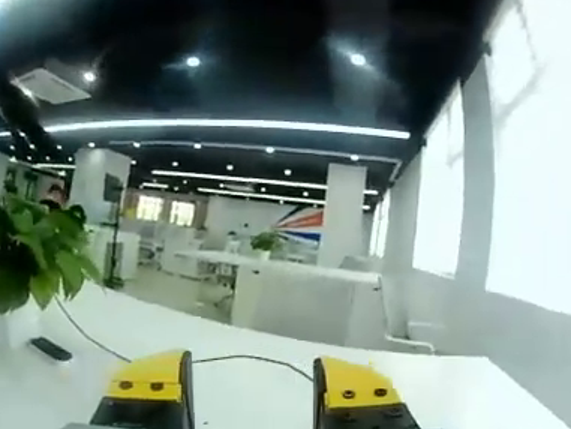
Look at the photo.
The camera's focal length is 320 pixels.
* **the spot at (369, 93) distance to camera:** 3171 mm
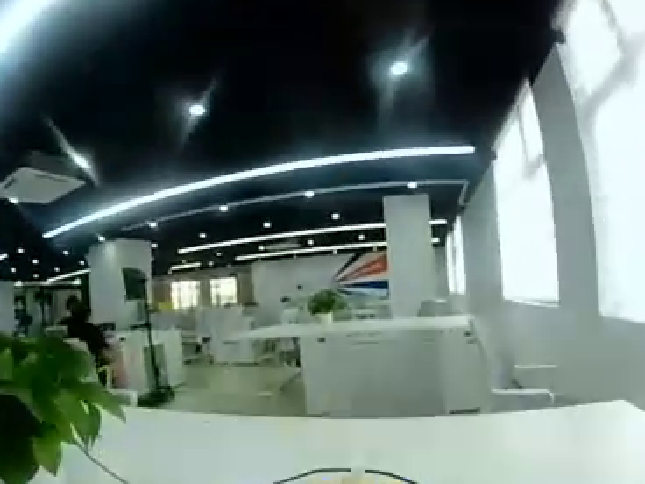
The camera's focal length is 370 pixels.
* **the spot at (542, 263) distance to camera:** 2475 mm
